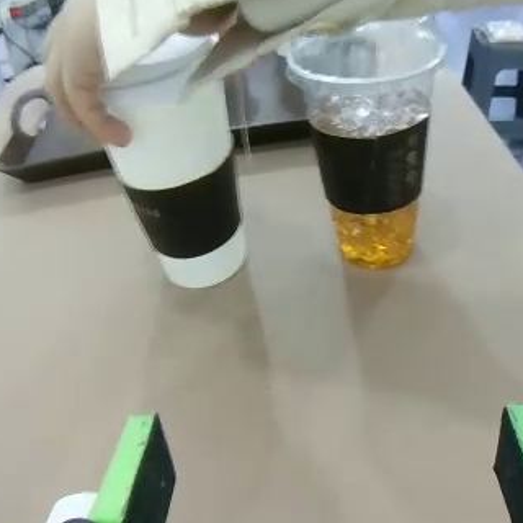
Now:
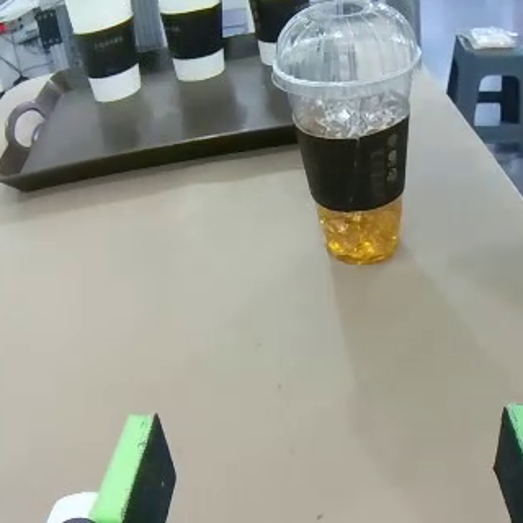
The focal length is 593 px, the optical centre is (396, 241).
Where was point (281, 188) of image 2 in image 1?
[293, 186]
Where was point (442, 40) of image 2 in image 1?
[457, 32]
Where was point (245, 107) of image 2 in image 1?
[258, 99]
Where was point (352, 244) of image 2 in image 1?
[365, 247]
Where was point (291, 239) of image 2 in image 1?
[303, 239]
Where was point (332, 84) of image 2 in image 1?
[350, 80]
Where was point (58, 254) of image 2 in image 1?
[61, 248]
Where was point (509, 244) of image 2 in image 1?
out of view
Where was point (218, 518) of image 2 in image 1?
out of view
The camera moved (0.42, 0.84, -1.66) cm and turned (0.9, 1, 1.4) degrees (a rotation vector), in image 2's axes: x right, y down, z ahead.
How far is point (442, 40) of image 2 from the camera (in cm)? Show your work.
Same point in image 1: (457, 32)
Lens distortion: too large to triangulate
Depth by eye ~ 324.6 cm
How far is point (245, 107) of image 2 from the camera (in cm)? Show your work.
Same point in image 1: (258, 99)
Lens distortion: too large to triangulate
Depth by eye ~ 62.8 cm
